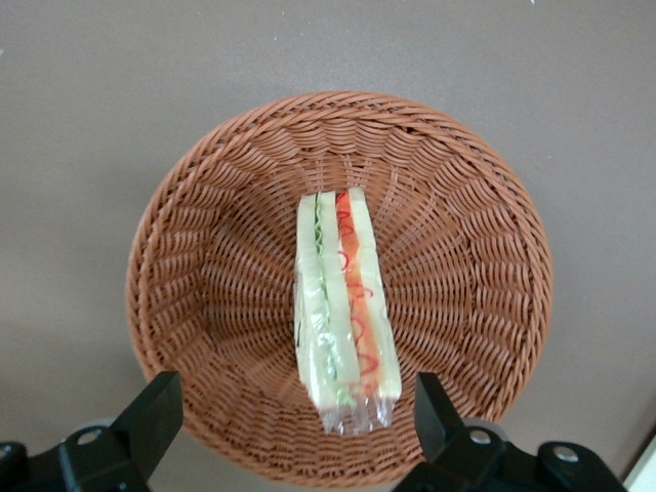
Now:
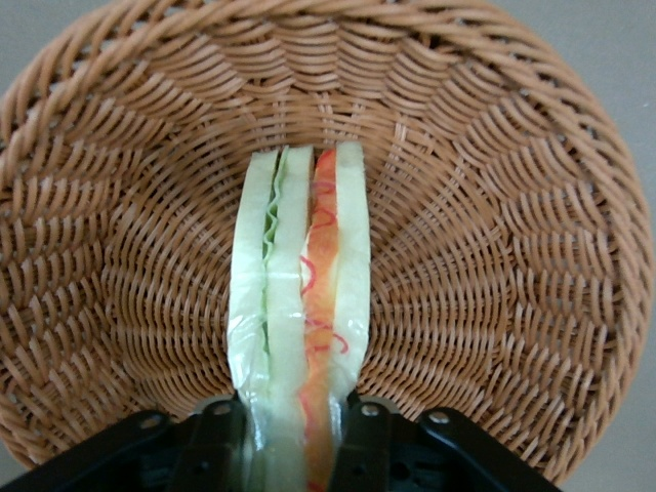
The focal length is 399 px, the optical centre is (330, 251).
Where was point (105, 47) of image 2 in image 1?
[233, 137]
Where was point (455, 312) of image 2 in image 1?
[435, 293]
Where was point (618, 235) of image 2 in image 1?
[524, 235]
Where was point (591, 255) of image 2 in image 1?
[514, 250]
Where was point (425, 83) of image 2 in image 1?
[407, 149]
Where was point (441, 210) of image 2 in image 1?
[422, 225]
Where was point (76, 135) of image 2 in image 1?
[206, 183]
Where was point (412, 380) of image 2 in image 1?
[412, 345]
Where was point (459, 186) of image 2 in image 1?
[433, 209]
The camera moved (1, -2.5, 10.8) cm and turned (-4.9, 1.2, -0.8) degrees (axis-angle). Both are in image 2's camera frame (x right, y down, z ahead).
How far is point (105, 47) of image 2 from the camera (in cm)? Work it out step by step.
Same point in image 1: (233, 137)
Lens distortion: small
Corrected for the turn = (233, 137) rotated by (4.9, -1.2, 0.8) degrees = (223, 97)
Shift in x = 223 − 105 = 118 px
Pixels from centre = 223 − 330 = -107 px
Depth = (focal length × move right − pixels from centre × move ahead) / shift = (399 × 1 − (-107) × 10.8) / 118 = (399 − (-1155.6)) / 118 = 1554.6 / 118 = 13.2 cm
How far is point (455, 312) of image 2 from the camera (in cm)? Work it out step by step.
Same point in image 1: (435, 293)
Lens distortion: small
Corrected for the turn = (435, 293) rotated by (4.9, -1.2, 0.8) degrees = (425, 260)
Shift in y = 260 − 312 = -52 px
Pixels from centre = 260 − 251 = 9 px
Depth = (focal length × move down − pixels from centre × move ahead) / shift = (399 × (-2.5) − 9 × 10.8) / (-52) = (-997.5 − 97.2) / (-52) = -1094.7 / (-52) = 21.1 cm
